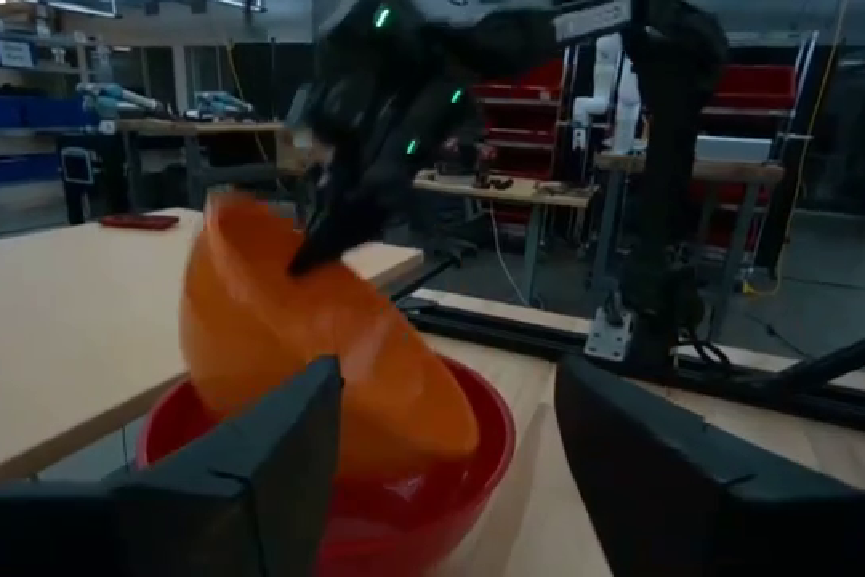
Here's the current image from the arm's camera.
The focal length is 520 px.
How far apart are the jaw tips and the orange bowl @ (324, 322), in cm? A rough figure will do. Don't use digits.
thirty-one centimetres
